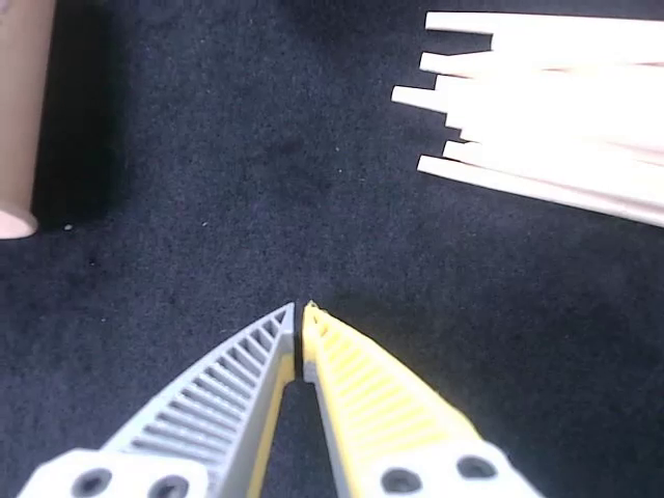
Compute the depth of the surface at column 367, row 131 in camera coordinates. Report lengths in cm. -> Roughly 14 cm.
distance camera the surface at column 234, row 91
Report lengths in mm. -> Close to 149 mm.
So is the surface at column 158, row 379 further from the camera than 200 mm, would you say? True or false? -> false
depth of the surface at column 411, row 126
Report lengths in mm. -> I'd say 142 mm.
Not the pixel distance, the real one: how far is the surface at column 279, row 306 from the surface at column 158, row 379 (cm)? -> The distance is about 4 cm.
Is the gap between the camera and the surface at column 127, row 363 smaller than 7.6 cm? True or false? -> false
